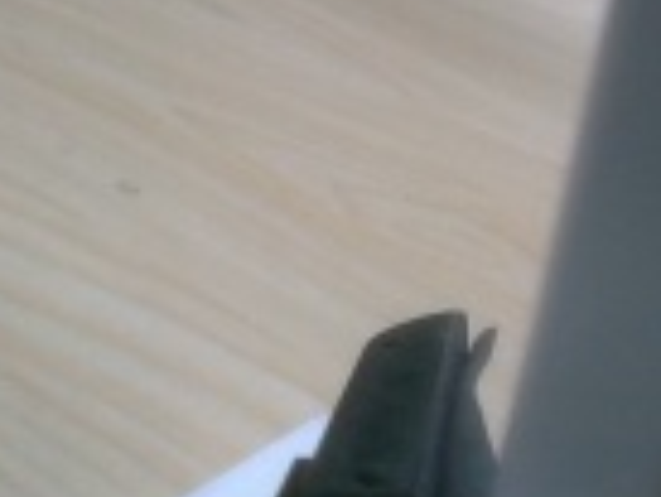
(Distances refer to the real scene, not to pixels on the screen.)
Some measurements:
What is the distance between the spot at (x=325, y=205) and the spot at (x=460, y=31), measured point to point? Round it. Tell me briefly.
Around 0.11 meters, point to point.
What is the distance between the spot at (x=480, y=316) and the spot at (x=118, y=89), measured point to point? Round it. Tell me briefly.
Around 0.17 meters, point to point.
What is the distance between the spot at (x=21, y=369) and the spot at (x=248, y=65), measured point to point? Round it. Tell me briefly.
Around 0.15 meters, point to point.
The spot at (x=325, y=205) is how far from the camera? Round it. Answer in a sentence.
I'd estimate 0.32 meters.
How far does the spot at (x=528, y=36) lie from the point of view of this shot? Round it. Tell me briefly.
0.38 meters, roughly.
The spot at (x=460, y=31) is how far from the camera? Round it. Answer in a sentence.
That's 0.39 meters.
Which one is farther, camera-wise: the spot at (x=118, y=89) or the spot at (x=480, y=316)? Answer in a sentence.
The farther one is the spot at (x=118, y=89).
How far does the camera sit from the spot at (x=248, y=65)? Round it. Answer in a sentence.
I'd say 0.38 meters.
